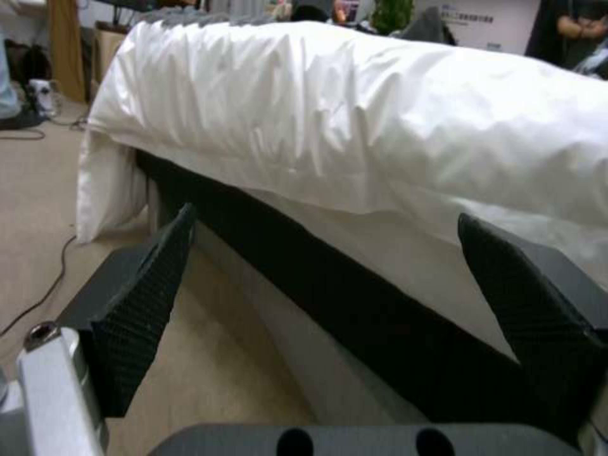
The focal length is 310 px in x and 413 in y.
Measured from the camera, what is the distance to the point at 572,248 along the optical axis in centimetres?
25.8
